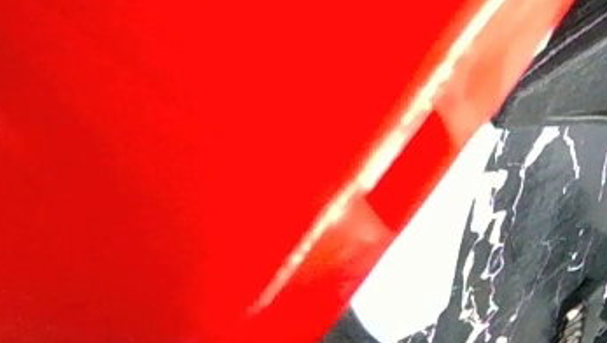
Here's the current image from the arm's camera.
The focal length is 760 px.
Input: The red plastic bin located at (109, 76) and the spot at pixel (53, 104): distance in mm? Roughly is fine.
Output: 6 mm
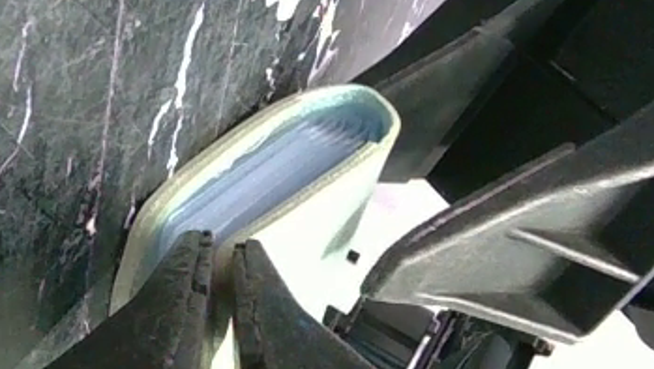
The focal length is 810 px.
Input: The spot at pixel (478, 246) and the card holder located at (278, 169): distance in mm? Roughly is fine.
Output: 51 mm
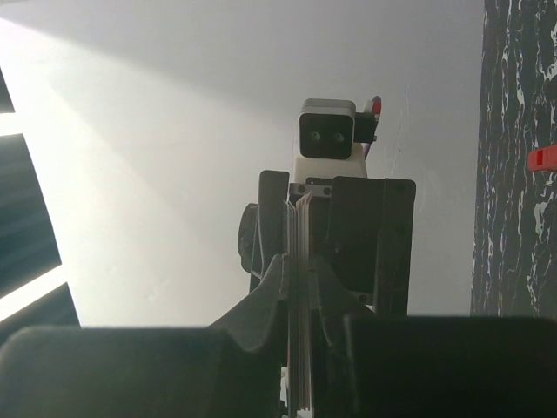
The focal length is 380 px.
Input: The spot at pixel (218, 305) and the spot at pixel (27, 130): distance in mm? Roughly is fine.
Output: 570 mm
